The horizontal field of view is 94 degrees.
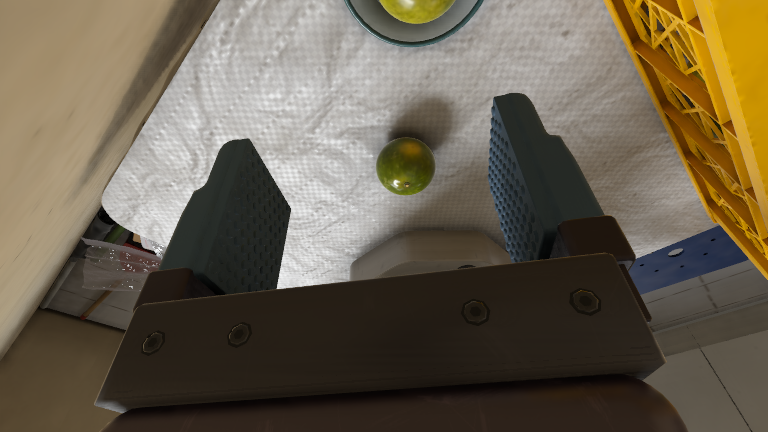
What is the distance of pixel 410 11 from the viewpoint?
21.5 cm

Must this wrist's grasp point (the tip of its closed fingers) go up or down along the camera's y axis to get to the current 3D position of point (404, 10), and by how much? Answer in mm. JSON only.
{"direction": "up", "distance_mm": 103}

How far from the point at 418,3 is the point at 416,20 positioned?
1.4 centimetres

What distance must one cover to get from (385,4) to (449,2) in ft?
0.13

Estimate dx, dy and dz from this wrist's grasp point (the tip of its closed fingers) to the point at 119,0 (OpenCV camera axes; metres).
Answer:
(-0.107, -0.069, 0.020)

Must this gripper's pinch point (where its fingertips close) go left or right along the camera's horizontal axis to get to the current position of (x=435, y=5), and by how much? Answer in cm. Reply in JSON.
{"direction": "right", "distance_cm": 3.3}

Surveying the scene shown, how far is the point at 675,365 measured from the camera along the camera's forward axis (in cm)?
181.0

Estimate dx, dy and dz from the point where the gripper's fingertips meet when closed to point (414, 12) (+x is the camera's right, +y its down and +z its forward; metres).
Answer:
(0.021, -0.101, 0.086)

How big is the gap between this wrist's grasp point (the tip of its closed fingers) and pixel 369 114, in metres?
0.20

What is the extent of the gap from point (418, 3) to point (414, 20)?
0.047ft

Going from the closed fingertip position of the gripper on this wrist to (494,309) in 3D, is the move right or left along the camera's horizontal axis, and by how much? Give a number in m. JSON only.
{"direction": "right", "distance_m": 0.021}

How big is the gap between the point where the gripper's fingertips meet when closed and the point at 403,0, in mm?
133

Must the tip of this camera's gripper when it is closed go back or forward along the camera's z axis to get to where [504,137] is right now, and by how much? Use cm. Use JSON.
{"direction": "back", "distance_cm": 2.7}

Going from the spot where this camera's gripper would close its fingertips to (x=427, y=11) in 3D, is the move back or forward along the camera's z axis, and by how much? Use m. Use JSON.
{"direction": "forward", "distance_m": 0.086}

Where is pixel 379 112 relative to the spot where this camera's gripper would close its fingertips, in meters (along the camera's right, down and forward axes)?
(-0.002, -0.072, 0.191)

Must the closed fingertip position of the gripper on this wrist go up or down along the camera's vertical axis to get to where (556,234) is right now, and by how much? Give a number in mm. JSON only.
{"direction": "down", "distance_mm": 24}

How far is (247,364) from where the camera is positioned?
63 mm

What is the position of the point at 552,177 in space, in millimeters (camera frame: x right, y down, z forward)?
(40, -9, 85)

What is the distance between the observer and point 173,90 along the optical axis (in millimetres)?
302

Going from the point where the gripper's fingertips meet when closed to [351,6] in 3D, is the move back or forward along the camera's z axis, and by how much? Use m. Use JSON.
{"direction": "forward", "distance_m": 0.116}
